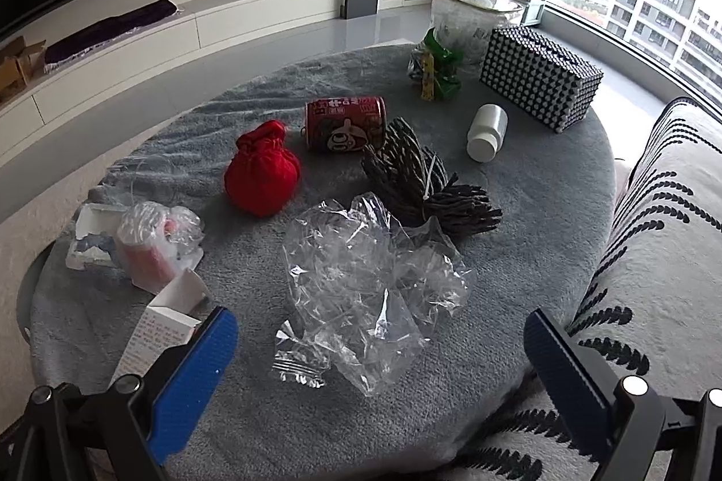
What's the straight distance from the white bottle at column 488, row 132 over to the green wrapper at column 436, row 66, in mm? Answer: around 146 millimetres
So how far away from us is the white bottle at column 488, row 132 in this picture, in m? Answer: around 0.414 metres
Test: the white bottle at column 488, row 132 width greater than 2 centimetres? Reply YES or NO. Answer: YES
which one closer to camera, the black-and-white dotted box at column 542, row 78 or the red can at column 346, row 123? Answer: the red can
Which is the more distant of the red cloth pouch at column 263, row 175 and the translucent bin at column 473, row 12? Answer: the translucent bin
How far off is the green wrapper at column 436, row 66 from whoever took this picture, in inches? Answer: around 19.1 inches
